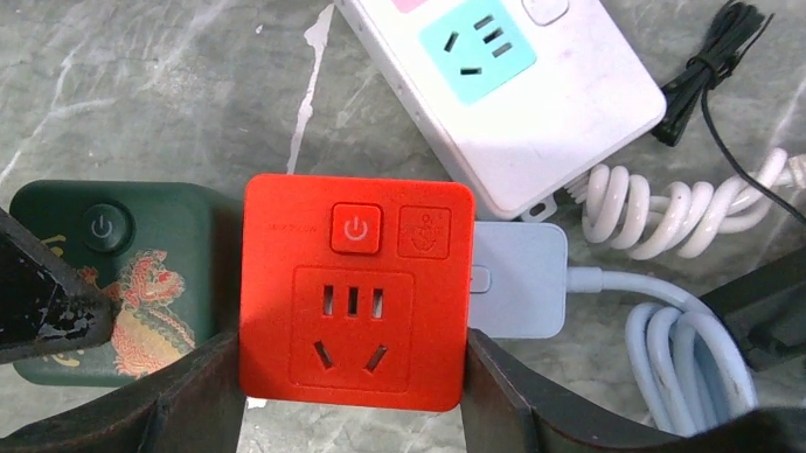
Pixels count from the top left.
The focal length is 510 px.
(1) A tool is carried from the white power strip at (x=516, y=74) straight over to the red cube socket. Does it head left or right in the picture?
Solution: left
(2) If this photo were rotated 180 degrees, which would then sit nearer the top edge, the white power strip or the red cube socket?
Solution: the red cube socket
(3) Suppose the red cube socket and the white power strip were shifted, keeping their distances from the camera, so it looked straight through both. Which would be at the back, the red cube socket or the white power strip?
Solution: the white power strip
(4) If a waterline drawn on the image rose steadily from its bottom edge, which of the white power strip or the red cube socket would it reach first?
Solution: the red cube socket
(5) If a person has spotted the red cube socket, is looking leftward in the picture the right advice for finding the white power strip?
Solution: no
